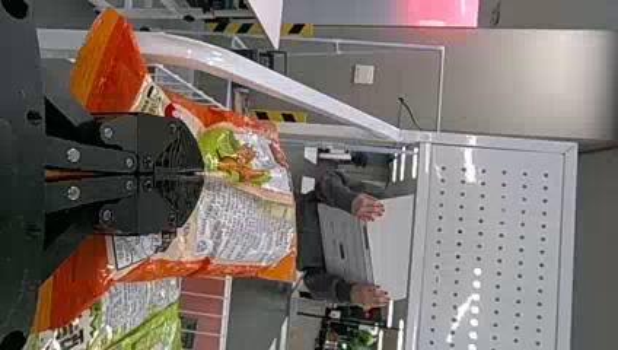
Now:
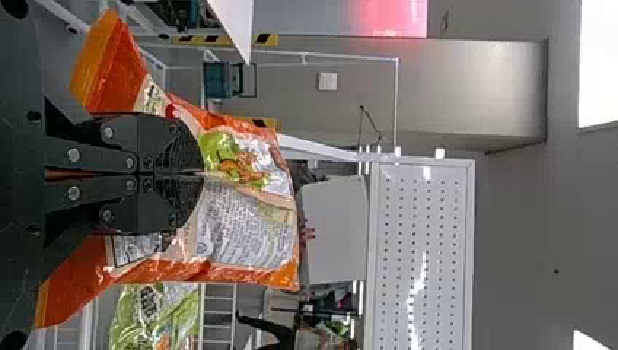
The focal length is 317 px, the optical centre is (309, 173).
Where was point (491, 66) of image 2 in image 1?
[556, 57]
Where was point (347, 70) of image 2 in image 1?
[386, 62]
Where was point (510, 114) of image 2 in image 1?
[583, 110]
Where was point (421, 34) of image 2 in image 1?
[472, 23]
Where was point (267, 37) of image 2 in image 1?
[301, 27]
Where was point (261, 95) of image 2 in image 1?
hidden
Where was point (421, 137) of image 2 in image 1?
hidden
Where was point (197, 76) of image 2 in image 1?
hidden
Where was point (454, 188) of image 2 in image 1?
[542, 178]
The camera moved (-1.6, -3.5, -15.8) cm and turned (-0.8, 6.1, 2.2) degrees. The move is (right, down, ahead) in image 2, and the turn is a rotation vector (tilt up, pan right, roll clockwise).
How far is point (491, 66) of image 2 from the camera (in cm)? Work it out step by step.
Match in image 1: (556, 57)
Lens distortion: small
Corrected for the turn = (556, 57) rotated by (0.8, -6.1, -2.2) degrees = (503, 52)
Shift in y = 52 - 66 = -14 px
Pixels from centre = 52 - 173 = -121 px
Depth = (focal length * move down - pixels from centre * move ahead) / shift = (317 * (-3.5) - (-121) * (-15.8)) / (-14) = (-1109.5 - 1911.8) / (-14) = -3021.3 / (-14) = 215.8 cm
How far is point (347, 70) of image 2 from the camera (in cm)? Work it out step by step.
Match in image 1: (386, 62)
Lens distortion: small
Corrected for the turn = (386, 62) rotated by (0.8, -6.1, -2.2) degrees = (347, 57)
Shift in y = 57 - 70 = -13 px
Pixels from centre = 57 - 173 = -116 px
Depth = (focal length * move down - pixels from centre * move ahead) / shift = (317 * (-3.5) - (-116) * (-15.8)) / (-13) = (-1109.5 - 1832.8) / (-13) = -2942.3 / (-13) = 226.3 cm
